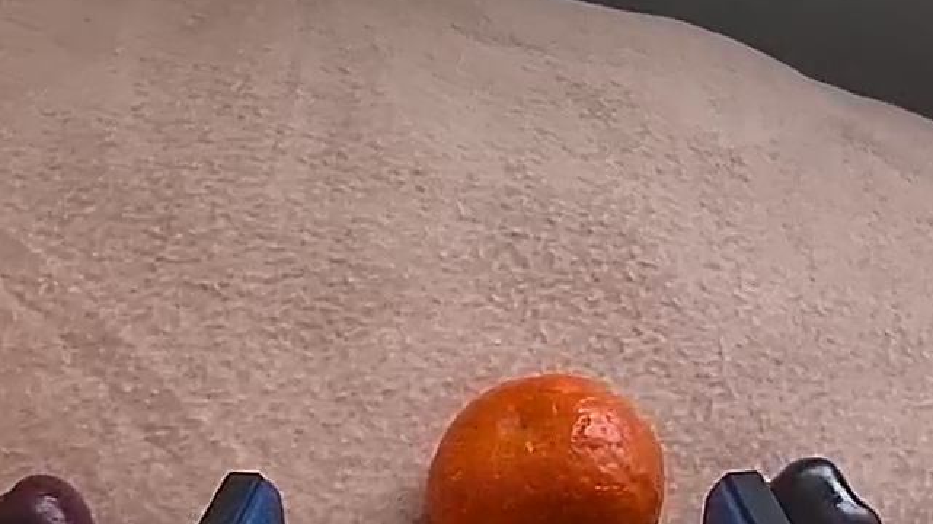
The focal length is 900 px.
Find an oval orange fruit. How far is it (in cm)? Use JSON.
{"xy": [549, 476], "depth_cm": 13.5}
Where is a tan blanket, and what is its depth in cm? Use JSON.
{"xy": [128, 201], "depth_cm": 18.5}
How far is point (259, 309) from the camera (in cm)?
17.6
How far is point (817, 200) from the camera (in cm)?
25.1
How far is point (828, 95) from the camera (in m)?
0.298
